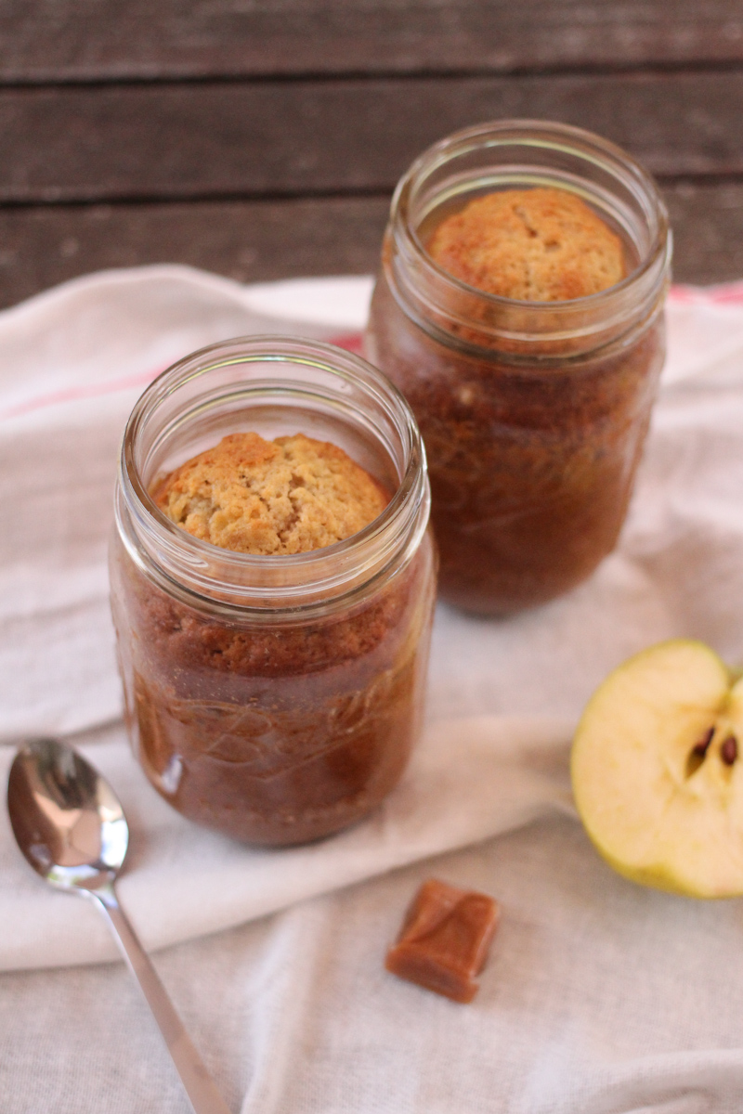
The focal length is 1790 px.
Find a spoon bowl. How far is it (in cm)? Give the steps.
Pixel: (65, 815)
Edge pixels: (28, 743), (99, 881)
Size in the image = √((99 − 28)² + (881 − 743)²) = 155 px
Real size ≈ 4.3 cm
Distance from the camera = focal length × real size / size in the image = 1790 × 4.3 / 155 = 49.7 cm
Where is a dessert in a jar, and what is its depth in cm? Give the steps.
Pixel: (271, 587)
Edge pixels: (271, 338), (275, 841)
Size in the image = √((275 − 271)² + (841 − 338)²) = 503 px
Real size ≈ 12.4 cm
Distance from the camera = focal length × real size / size in the image = 1790 × 12.4 / 503 = 44.1 cm
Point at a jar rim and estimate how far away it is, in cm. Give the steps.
Pixel: (271, 568)
Edge pixels: (117, 522), (424, 466)
Size in the image = √((424 − 117)² + (522 − 466)²) = 312 px
Real size ≈ 7.3 cm
Distance from the camera = focal length × real size / size in the image = 1790 × 7.3 / 312 = 41.9 cm
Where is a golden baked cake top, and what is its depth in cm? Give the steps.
Pixel: (271, 494)
Edge pixels: (152, 494), (386, 496)
Size in the image = √((386 − 152)² + (496 − 494)²) = 234 px
Real size ≈ 5.7 cm
Distance from the camera = focal length × real size / size in the image = 1790 × 5.7 / 234 = 43.6 cm
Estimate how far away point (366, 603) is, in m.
0.426
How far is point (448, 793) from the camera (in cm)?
51.4
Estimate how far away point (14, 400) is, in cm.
59.8
